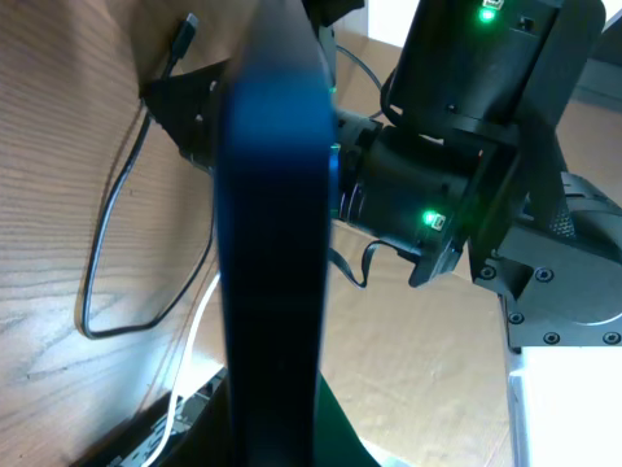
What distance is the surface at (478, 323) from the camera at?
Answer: 0.908 m
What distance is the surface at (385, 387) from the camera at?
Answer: 0.933 m
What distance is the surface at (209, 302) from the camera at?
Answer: 0.598 m
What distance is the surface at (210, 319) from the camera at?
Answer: 0.647 m
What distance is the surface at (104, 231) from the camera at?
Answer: 0.287 m
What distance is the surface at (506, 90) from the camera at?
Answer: 0.176 m
